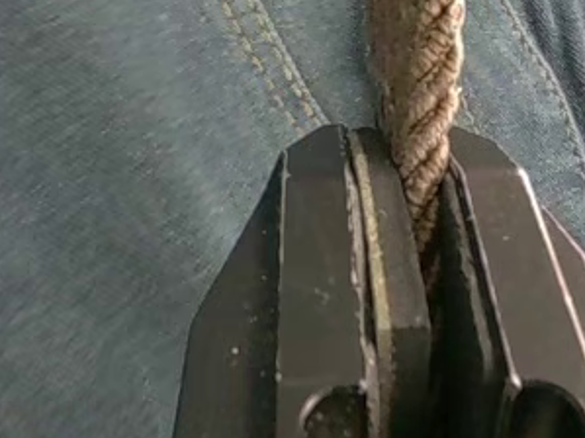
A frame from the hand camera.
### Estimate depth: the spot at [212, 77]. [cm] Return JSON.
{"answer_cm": 16.1}

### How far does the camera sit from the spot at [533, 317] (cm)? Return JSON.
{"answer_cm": 6.2}

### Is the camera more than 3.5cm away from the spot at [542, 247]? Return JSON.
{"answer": true}

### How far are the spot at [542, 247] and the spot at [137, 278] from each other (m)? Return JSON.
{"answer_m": 0.091}

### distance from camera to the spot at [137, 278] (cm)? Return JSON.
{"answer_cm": 14.3}

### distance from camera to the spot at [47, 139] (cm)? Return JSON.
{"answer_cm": 14.2}

